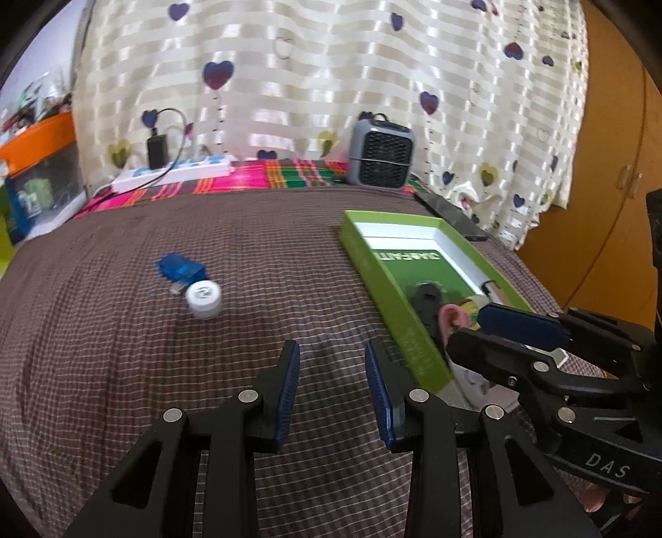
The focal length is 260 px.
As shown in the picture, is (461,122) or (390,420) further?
(461,122)

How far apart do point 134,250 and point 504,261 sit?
49.9 centimetres

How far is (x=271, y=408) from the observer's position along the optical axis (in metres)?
0.07

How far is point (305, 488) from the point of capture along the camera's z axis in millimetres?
105

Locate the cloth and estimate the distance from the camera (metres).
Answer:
[124,373], 0.130 metres

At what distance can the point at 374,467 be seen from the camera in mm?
118

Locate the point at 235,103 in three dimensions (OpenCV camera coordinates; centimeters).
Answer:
(-19.1, -35.9, 39.7)

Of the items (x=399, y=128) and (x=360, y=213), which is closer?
(x=360, y=213)

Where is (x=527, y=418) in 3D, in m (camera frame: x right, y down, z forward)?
(0.163, 0.113, 0.140)

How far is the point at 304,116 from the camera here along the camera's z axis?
465 mm

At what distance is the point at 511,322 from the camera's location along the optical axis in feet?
0.38

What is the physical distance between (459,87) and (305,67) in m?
0.38

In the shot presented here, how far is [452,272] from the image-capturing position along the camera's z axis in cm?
27.7

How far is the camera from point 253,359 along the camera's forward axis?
16.5cm

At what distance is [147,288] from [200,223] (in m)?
0.12

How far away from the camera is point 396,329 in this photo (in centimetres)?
18.7

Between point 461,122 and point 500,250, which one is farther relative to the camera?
point 461,122

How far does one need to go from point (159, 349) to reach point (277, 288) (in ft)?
0.37
